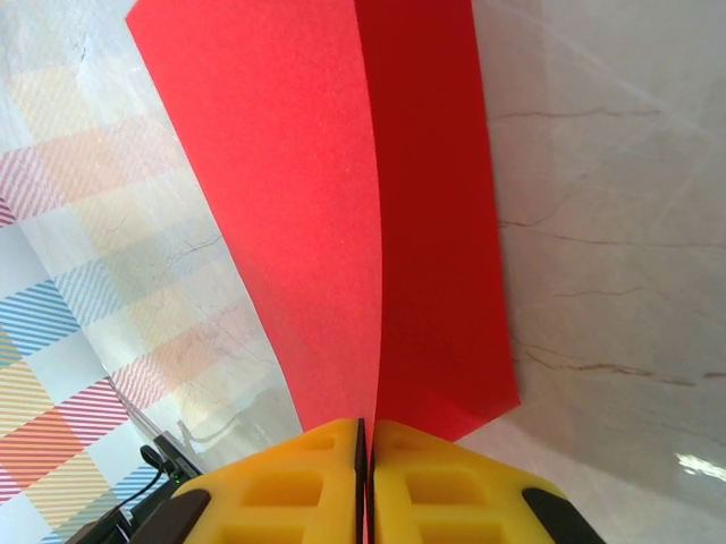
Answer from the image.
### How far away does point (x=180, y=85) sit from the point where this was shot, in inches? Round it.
5 in or so.

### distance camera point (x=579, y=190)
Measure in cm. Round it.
It's 6 cm away.

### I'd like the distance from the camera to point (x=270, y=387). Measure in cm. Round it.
19 cm or so.

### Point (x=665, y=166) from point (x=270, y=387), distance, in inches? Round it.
That's roughly 6 in.

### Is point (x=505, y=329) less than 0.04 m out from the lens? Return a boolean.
False

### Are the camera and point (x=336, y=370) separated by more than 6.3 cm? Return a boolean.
True

